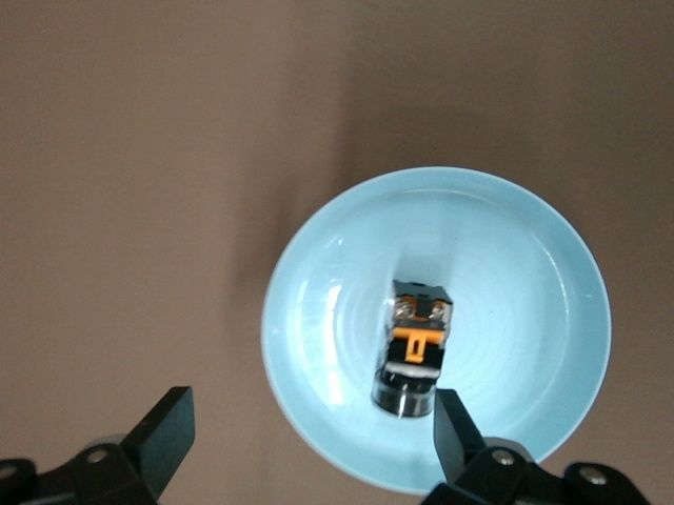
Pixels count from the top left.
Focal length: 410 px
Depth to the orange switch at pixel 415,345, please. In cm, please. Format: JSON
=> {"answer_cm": 20.5}
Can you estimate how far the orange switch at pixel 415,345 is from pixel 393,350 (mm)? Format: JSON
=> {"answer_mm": 11}
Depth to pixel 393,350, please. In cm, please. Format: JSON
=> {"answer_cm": 20.6}
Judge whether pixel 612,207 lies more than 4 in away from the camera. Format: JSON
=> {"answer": true}
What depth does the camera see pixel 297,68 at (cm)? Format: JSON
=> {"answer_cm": 22.2}
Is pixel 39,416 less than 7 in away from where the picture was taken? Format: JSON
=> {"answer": false}
